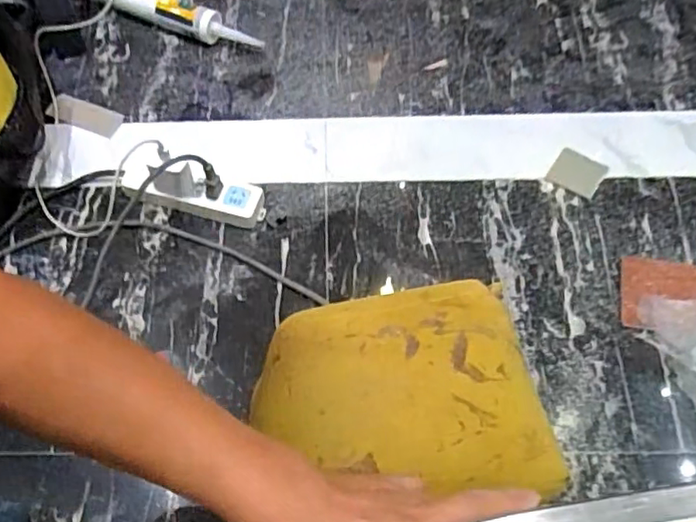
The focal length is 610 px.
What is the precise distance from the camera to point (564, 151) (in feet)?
3.17

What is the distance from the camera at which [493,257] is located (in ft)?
2.85

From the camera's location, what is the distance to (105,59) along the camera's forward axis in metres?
1.07

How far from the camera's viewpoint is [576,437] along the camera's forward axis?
73.5 cm

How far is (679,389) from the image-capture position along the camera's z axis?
2.542 ft

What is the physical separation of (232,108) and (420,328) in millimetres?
616

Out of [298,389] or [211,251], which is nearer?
[298,389]

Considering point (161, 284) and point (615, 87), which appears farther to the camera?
point (615, 87)

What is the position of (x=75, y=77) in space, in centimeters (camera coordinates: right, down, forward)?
(-45.6, -29.8, 104.1)

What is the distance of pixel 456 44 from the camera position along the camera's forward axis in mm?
1093

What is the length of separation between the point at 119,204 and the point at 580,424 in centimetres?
69.3

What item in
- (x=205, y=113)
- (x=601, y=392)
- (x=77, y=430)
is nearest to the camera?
(x=77, y=430)

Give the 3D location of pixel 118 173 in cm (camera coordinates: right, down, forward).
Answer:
(-34.2, -12.6, 91.2)

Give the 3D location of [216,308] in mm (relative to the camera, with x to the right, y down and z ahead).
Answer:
(-179, 67, 811)

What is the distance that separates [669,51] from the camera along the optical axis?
111.1 cm

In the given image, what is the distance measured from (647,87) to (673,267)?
13.32 inches

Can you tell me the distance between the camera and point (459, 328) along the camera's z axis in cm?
52.7

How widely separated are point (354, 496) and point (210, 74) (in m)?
0.84

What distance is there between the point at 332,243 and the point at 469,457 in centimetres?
44.9

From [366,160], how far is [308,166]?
0.09 meters

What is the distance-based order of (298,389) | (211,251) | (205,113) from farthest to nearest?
(205,113) > (211,251) > (298,389)

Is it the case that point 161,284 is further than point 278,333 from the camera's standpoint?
Yes

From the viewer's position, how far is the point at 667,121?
3.357 ft
